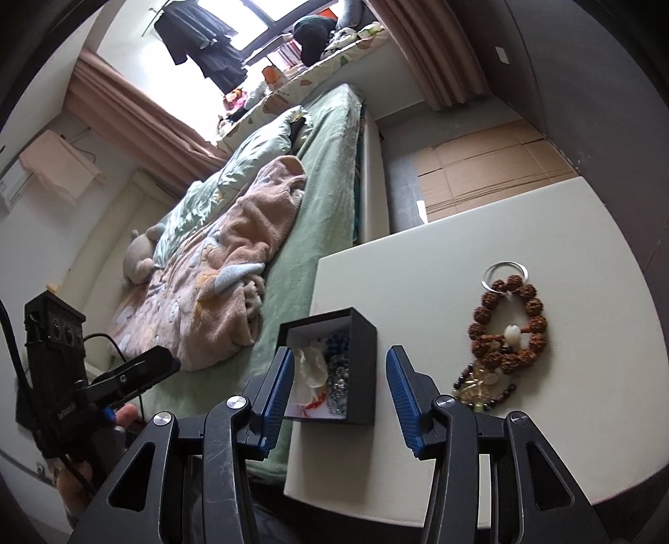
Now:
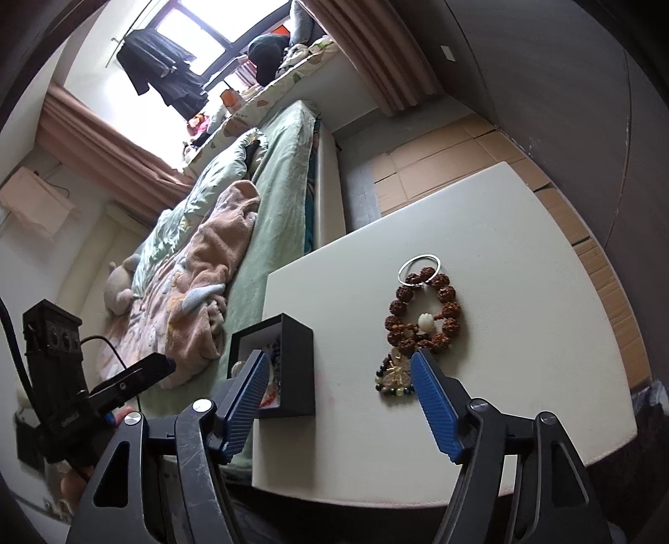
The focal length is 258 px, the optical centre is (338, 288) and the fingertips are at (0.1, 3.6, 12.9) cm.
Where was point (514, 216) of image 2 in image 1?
[593, 235]
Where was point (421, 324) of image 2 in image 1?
[508, 336]
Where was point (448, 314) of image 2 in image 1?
[537, 328]
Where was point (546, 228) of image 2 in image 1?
[621, 252]
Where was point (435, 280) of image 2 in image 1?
[525, 291]
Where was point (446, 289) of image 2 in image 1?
[536, 302]
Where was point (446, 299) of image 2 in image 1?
[535, 312]
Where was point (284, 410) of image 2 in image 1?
[347, 420]
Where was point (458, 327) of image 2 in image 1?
[545, 343]
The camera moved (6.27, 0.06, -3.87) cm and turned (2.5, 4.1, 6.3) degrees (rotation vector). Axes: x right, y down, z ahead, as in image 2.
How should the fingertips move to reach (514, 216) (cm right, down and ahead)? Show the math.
Match in image 1: (593, 235)
Lens distortion: too large to triangulate
Depth by eye: about 23.2 cm
Right of the camera: about 19.7 cm
Down from the camera: about -8.0 cm
Offset = (right, down, depth) - fingertips = (19.7, -8.0, 23.2) - (0.1, 3.6, 12.9) = (19.6, -11.6, 10.3) cm
Between the fingers? no
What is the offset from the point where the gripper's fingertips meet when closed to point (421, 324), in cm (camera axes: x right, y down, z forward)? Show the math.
Match in image 1: (508, 336)
Lens distortion: too large to triangulate
Depth by eye: about 24.0 cm
Right of the camera: about 8.1 cm
Down from the camera: about 3.5 cm
Offset = (right, down, depth) - fingertips = (8.1, 3.5, 24.0) - (0.1, 3.6, 12.9) = (8.0, -0.1, 11.1) cm
Between the fingers? no
